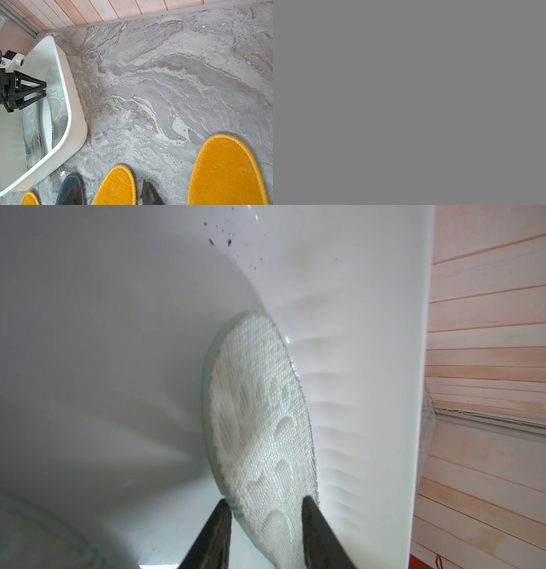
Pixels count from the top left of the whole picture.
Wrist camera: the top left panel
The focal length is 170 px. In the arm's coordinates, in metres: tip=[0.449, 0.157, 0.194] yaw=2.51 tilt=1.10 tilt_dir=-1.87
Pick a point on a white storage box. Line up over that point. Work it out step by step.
White storage box: pixel (76, 114)
Spot straight below the gripper: (186, 200)
Error right in the image: about -0.167 m
Error up in the image: about 0.134 m
Image right, in the arm's axes = (cos(yaw), sin(yaw)) = (cos(2.51), sin(2.51)) = (-0.807, 0.590)
Image up, in the arm's axes = (-sin(yaw), cos(yaw)) = (-0.590, -0.807)
Move = error right * image right + error up * image up = -0.167 * (-0.807, 0.590) + 0.134 * (-0.590, -0.807) = (0.056, -0.207) m
New position = tip + move = (0.449, 0.157) + (0.056, -0.207) = (0.505, -0.050) m
Length of the move = sqrt(0.056^2 + (-0.207)^2) = 0.214 m
Lined up already (within 0.02 m)? 0.214 >= 0.02, so no
